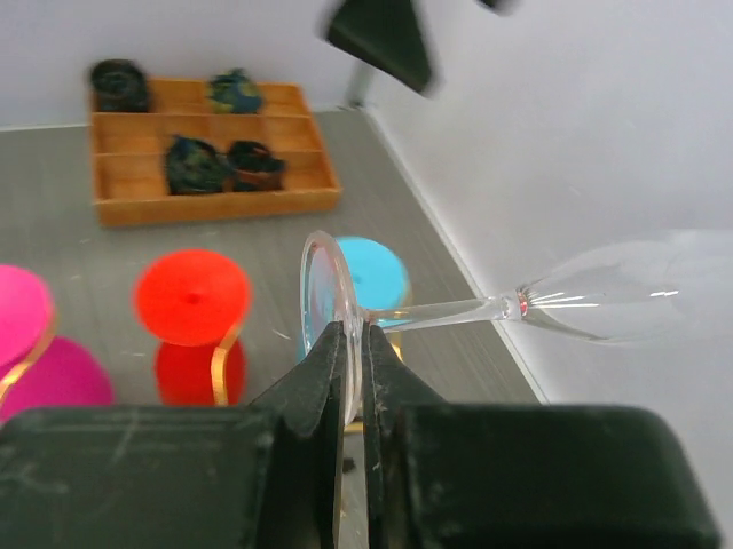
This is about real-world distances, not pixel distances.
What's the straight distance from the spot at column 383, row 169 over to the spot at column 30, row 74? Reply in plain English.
The spot at column 383, row 169 and the spot at column 30, row 74 sit about 57.0 cm from each other.
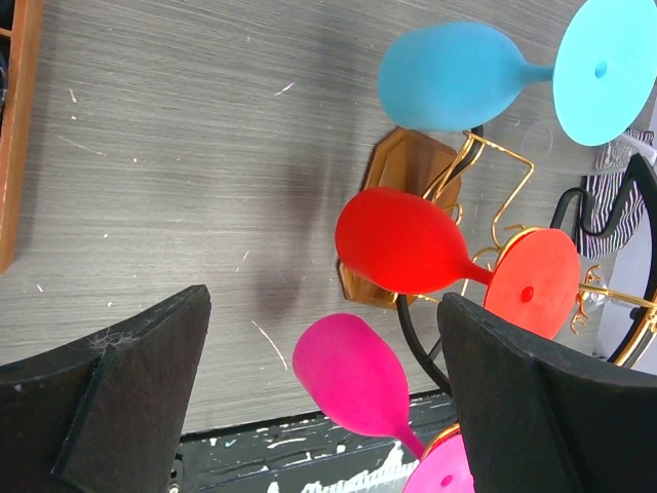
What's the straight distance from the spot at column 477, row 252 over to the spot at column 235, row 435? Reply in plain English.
The spot at column 477, row 252 and the spot at column 235, row 435 sit about 39.8 cm from each other.
